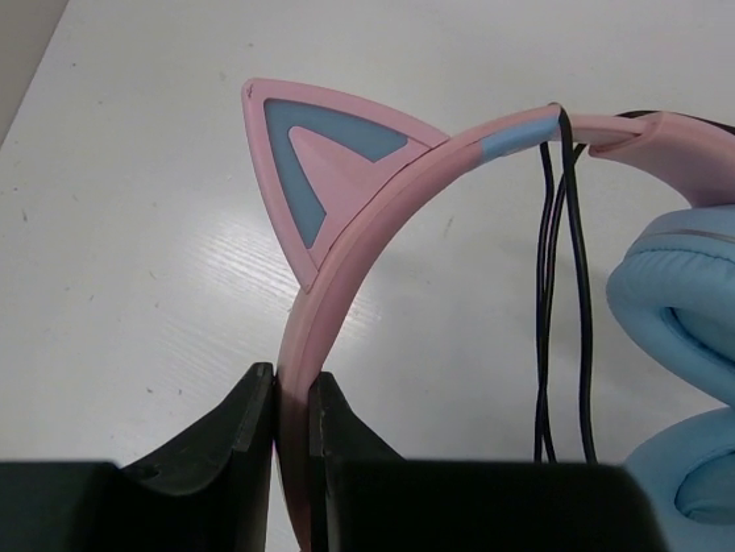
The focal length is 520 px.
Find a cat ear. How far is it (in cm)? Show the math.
Location: (327, 148)
Opposite edges: (244, 90), (366, 204)
Apparent size = sqrt((366 - 244)^2 + (204 - 90)^2) = 167 px
Actual size ≈ 4.3 cm
Depth = focal length * actual size / apparent size = 520 * 4.3 / 167 = 13.4 cm
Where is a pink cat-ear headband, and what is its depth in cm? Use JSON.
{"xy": [347, 165], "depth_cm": 13.1}
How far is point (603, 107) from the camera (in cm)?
37.3
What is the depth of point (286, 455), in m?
0.134
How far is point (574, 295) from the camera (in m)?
0.373
